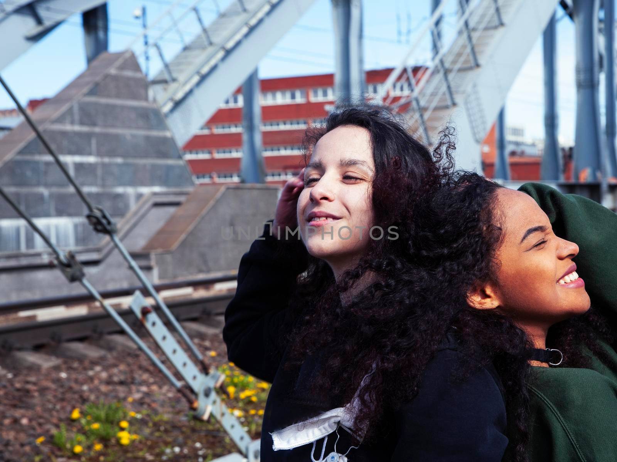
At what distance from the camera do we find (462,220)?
132 cm

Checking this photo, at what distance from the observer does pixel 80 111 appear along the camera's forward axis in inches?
359

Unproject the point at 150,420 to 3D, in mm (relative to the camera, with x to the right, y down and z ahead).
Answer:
(-1084, 1301, 4301)

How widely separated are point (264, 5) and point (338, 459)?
12.5 metres

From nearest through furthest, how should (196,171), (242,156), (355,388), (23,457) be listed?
1. (355,388)
2. (23,457)
3. (242,156)
4. (196,171)

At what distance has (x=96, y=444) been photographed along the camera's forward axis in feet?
12.3

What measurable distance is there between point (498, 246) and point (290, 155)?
58488 millimetres

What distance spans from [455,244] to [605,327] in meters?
0.51

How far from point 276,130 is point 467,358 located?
61.7 meters

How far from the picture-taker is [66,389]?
15.9 feet

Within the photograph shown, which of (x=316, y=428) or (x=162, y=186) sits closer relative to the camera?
(x=316, y=428)

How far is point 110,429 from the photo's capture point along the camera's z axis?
13.0ft

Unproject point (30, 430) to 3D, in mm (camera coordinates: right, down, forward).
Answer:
(-1781, 1282, 4016)

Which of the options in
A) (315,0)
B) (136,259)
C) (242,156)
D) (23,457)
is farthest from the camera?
(242,156)

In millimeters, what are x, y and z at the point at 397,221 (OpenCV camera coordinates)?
(196, -21, 1375)

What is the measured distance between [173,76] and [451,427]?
11.4 meters

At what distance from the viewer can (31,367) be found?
5.33m

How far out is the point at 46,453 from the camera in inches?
146

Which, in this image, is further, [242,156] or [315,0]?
[242,156]

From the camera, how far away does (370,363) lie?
1.23 m

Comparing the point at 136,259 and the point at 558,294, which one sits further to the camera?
the point at 136,259

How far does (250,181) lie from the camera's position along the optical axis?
19.9 m

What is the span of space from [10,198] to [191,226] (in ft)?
22.2
